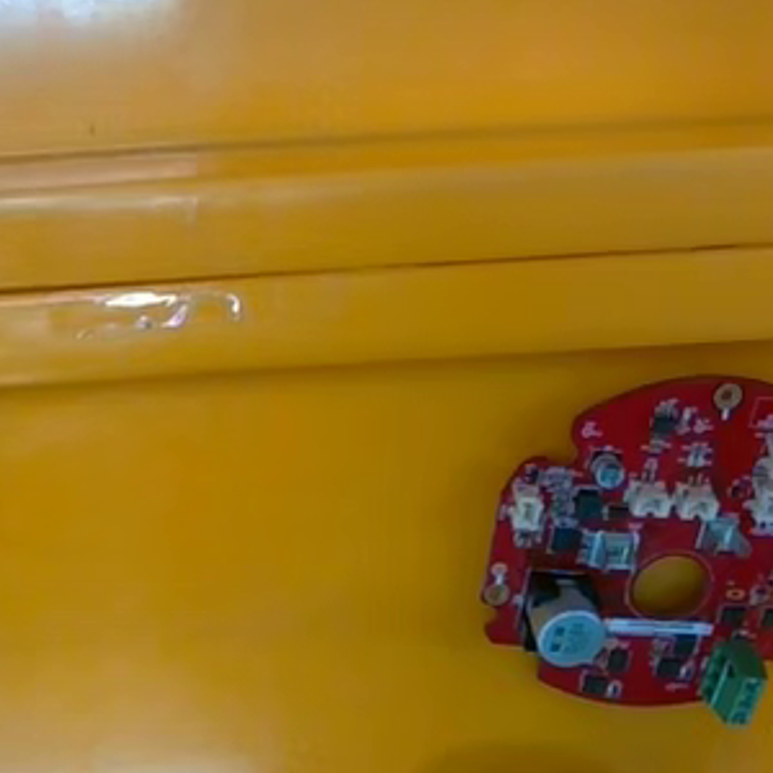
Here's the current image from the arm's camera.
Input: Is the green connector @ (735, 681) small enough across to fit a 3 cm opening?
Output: Yes
